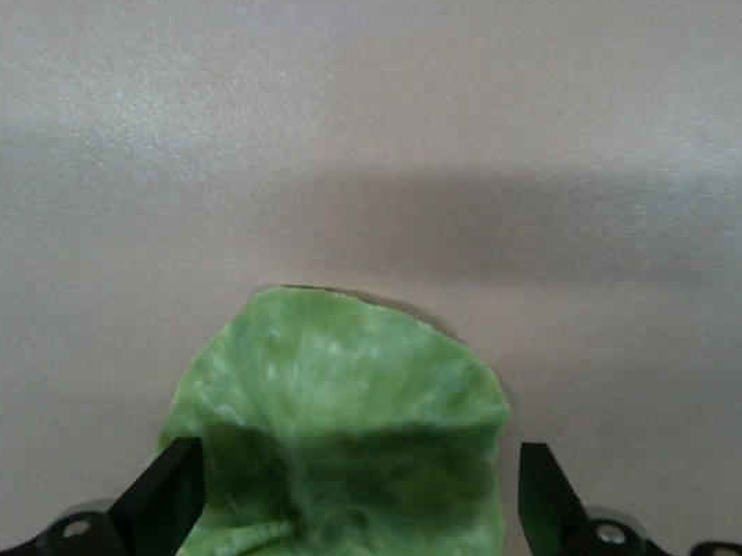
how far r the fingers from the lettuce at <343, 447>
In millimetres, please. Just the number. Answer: 25
